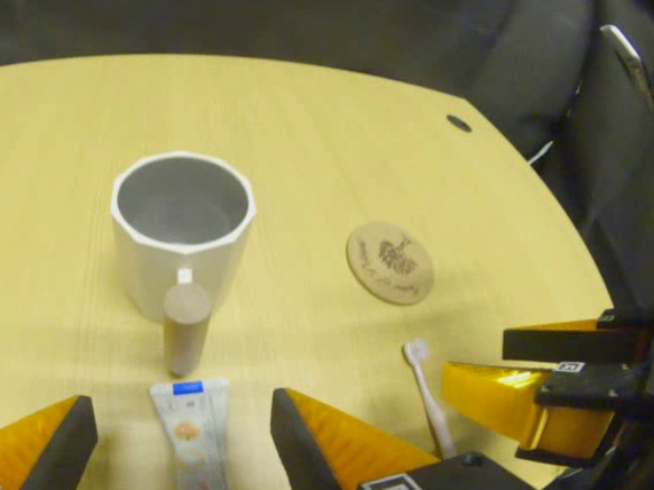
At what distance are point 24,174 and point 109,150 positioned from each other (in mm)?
96

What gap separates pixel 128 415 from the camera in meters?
0.178

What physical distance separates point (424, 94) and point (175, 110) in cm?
58.5

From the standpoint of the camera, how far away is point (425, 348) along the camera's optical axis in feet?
0.988

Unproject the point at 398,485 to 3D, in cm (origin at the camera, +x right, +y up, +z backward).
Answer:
(2.8, -7.0, -7.7)

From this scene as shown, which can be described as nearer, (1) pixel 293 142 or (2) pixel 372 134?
(1) pixel 293 142

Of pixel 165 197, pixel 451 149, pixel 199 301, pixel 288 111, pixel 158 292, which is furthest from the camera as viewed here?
pixel 451 149

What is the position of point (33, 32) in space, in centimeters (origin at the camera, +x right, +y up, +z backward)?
(-48.4, 47.4, -39.7)

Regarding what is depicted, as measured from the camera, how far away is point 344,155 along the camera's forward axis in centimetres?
44.7

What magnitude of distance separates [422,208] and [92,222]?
35.8cm

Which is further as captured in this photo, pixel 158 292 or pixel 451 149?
pixel 451 149

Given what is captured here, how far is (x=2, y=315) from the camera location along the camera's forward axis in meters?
0.174

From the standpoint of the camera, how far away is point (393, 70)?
0.713 metres

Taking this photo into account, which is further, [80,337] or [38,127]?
[38,127]

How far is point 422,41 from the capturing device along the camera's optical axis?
0.666 m

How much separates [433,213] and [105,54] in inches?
24.93

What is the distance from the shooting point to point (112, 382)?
186mm

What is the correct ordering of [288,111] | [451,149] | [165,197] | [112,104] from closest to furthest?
[165,197] → [112,104] → [288,111] → [451,149]

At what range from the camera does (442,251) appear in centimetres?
39.5

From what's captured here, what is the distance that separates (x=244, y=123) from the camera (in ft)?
1.409

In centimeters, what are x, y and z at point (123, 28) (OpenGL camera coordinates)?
(-32.0, 46.1, -47.3)

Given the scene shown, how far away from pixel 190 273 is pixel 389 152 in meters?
0.390

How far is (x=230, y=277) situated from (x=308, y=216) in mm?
140
